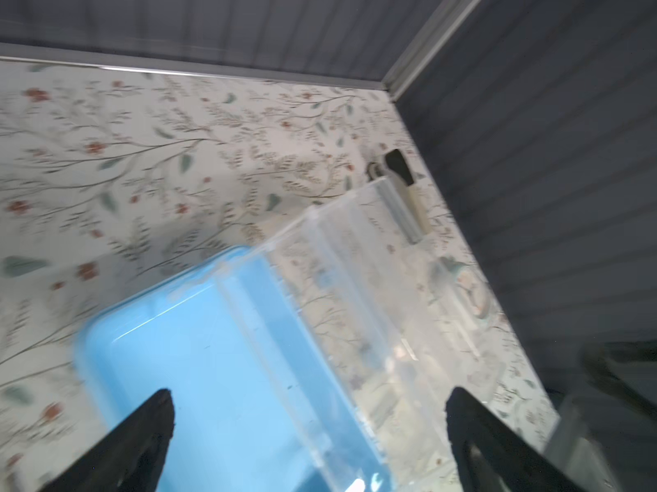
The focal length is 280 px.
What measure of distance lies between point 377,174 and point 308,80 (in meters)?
0.216

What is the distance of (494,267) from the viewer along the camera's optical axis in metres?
0.631

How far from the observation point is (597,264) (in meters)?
0.504

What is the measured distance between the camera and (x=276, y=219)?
0.377 metres

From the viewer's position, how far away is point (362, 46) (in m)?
0.561

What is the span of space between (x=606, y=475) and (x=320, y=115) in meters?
0.821

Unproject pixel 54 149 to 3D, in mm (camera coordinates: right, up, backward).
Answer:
(-283, 93, -265)

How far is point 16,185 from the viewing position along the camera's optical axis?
0.239m

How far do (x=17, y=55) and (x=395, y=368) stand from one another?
22.40 inches

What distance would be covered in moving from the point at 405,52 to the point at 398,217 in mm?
384

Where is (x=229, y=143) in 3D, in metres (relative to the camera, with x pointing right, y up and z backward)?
(-0.140, 0.134, -0.380)

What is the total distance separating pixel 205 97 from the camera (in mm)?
385

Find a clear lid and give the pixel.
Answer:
(362, 298)

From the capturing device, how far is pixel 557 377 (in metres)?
0.591

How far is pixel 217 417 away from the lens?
25.9 centimetres

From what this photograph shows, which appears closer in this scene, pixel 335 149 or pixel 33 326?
pixel 33 326

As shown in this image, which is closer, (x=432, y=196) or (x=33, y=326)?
(x=33, y=326)
